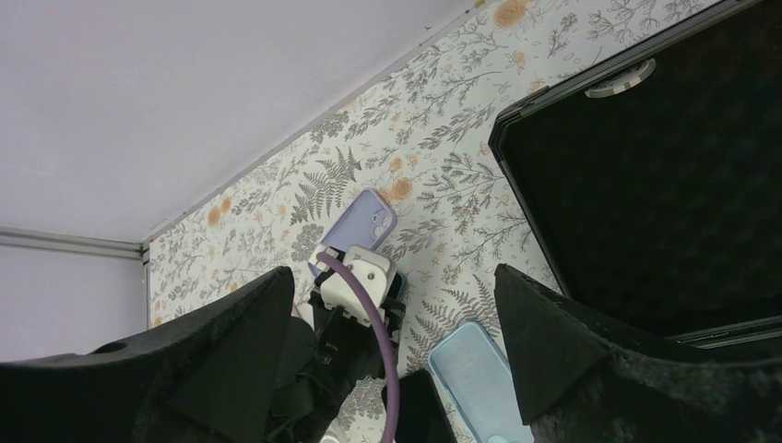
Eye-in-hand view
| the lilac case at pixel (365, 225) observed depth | 21.8 inches |
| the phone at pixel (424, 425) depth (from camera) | 17.6 inches |
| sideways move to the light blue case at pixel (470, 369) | right by 3.3 inches |
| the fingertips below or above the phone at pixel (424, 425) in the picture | above |
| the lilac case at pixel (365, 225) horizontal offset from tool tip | left by 1.6 inches |
